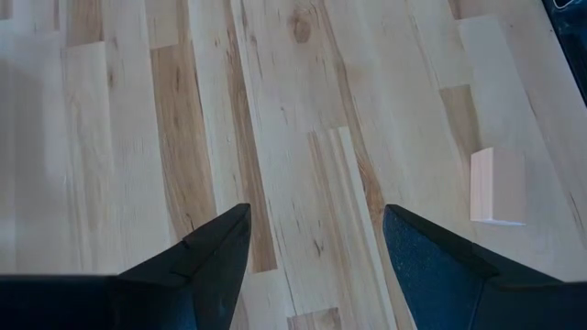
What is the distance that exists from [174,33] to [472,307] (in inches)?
12.75

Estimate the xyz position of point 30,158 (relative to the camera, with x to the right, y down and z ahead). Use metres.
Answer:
(-0.242, -0.009, 0.268)

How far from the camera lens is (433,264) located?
0.248 feet

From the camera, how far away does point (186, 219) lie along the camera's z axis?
0.843 feet

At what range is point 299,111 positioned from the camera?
276 mm

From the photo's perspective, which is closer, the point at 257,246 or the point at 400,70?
the point at 257,246

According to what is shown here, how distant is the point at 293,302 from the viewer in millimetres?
243

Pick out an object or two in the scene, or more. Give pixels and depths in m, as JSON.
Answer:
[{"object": "pale block", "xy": [496, 186], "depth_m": 0.233}]

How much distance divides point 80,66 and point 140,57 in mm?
59

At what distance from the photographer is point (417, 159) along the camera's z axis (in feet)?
0.874

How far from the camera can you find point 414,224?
88 millimetres

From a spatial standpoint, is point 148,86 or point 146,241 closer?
point 146,241

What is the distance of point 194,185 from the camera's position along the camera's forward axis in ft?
0.862

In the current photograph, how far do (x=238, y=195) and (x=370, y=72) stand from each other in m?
0.168

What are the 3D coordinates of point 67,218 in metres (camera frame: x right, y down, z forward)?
(-0.199, 0.044, 0.257)

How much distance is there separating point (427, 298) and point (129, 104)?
292 mm

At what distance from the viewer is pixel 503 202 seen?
0.756ft
